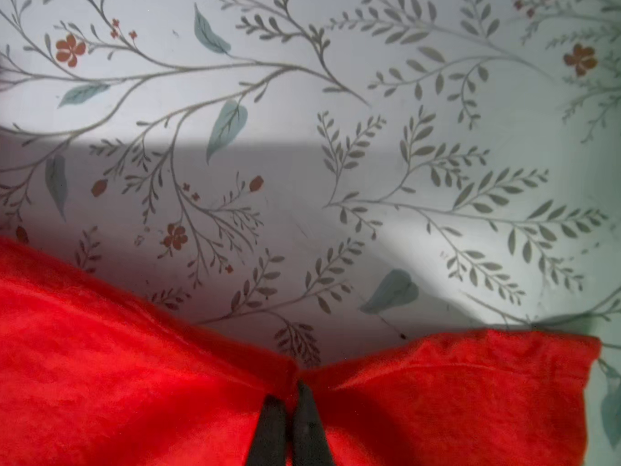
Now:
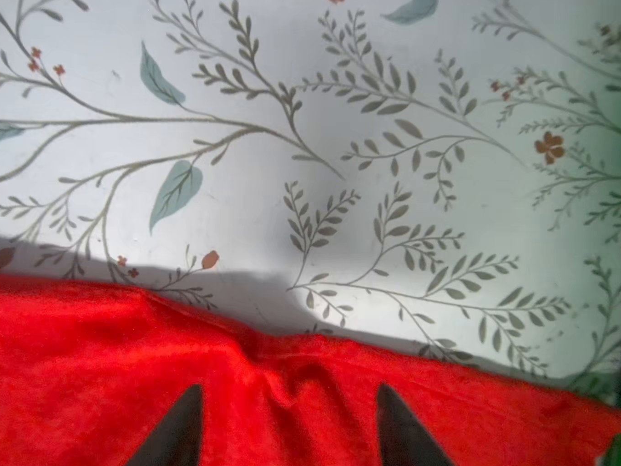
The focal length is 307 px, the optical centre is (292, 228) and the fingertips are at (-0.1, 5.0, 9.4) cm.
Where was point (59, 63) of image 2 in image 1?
[132, 29]
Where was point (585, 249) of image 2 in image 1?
out of view
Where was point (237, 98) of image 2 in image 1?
[274, 42]
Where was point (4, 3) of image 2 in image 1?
out of view
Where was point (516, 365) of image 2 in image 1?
[548, 276]
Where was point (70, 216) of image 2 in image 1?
[146, 152]
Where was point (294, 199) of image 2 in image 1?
[326, 127]
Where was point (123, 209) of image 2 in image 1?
[185, 144]
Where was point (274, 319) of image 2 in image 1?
[312, 234]
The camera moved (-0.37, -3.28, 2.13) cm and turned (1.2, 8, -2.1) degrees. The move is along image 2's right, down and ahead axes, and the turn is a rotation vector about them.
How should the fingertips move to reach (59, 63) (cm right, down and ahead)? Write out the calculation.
Match in image 1: (132, 29)
Lens distortion: small, but non-square pixels can throw off triangulation
Depth by eye ≈ 12.7 cm
Right of the camera ≈ -9.6 cm
Down from the camera ≈ -6.4 cm
Offset = (right, down, depth) − fingertips = (-9.6, -6.4, 12.7) − (-0.1, 5.0, 9.4) = (-9.5, -11.4, 3.3) cm
Would the fingertips close on that exact spot? no
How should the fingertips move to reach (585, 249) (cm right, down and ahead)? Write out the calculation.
Match in image 1: out of view, so can't triangulate
Depth by eye ≈ 15.4 cm
Right of the camera = (x − centre x) × depth / focal length = (585 − 292) × 15.4 / 307 = 14.7 cm
Down from the camera = (y − centre y) × depth / focal length = (249 − 228) × 15.4 / 307 = 1.1 cm
Offset = (right, down, depth) − fingertips = (14.7, 1.1, 15.4) − (-0.1, 5.0, 9.4) = (14.8, -3.9, 6.0) cm
Would the fingertips close on that exact spot? no
